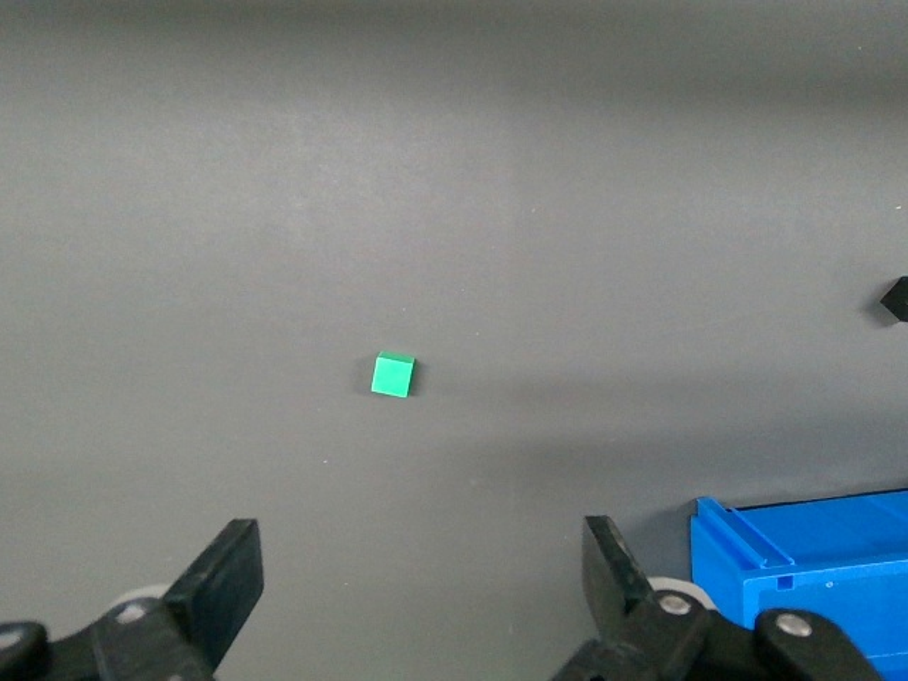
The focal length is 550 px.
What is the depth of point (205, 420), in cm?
58.2
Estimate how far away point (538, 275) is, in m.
0.567
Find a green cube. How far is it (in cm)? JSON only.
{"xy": [393, 376], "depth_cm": 56.0}
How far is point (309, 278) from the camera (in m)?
0.563
